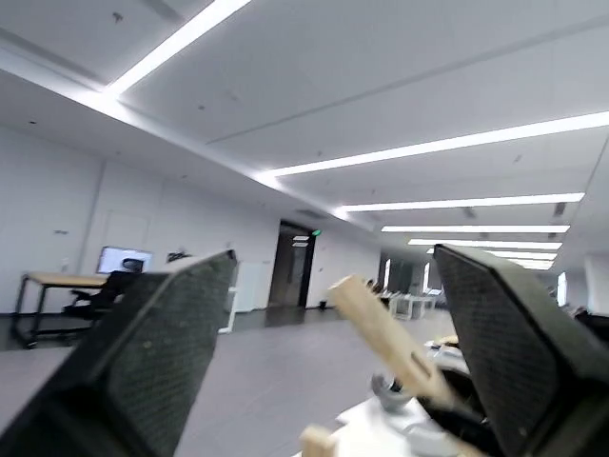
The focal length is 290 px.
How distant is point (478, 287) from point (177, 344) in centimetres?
7.1

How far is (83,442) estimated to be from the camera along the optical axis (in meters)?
0.045

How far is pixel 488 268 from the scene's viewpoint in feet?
0.223

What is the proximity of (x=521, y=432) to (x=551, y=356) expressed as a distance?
0.019m

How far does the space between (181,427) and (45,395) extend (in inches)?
1.12

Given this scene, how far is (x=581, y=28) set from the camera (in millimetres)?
1561

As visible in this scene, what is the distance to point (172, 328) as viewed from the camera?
0.060m

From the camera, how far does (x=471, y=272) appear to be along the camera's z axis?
0.243ft

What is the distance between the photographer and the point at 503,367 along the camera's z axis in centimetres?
6.3

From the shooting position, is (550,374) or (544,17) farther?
(544,17)

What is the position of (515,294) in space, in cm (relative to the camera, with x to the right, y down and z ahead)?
(4.1, 1.1, 6.0)

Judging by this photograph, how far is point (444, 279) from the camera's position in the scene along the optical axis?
3.59 inches

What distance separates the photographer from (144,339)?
0.052 metres

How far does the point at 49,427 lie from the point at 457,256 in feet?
0.301

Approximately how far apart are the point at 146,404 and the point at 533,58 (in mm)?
2553

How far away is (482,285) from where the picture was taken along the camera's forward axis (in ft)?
0.227

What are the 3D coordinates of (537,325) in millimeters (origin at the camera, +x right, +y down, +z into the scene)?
(42, 15, 54)

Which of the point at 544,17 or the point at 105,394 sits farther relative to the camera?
the point at 544,17

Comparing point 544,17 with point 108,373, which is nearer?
point 108,373

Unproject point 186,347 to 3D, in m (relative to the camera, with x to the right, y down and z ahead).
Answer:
(-0.029, 0.023, 0.065)
